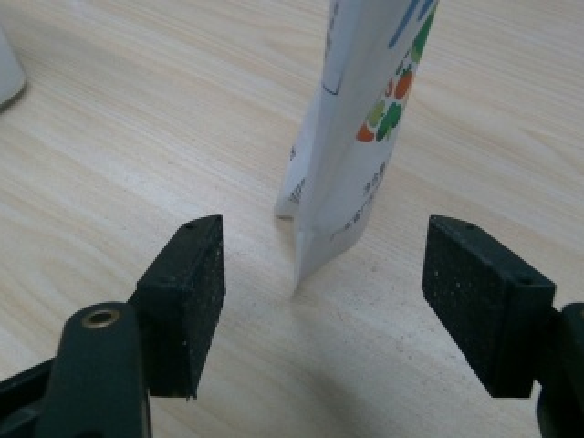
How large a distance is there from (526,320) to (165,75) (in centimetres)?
21.0

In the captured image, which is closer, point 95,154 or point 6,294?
point 6,294

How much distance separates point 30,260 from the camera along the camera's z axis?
0.489 feet

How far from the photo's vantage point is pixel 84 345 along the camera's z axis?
0.058 m

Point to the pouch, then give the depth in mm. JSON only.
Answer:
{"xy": [356, 117], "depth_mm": 101}

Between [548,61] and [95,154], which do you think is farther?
[548,61]

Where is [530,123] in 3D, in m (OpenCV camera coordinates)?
(0.136, -0.055, 0.226)

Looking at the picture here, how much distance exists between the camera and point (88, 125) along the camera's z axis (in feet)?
0.631

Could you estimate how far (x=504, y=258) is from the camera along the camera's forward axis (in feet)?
0.254

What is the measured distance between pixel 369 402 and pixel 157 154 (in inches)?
5.45

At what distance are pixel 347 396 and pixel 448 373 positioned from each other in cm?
3.8

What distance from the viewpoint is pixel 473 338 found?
3.19 inches

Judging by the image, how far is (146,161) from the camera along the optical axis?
18.3 cm

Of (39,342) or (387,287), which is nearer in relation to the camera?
(39,342)

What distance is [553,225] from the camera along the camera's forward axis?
0.605 ft

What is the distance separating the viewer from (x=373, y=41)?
78mm

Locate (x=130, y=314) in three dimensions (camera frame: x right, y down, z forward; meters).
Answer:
(-0.027, 0.016, 0.065)

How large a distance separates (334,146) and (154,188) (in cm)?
10.2
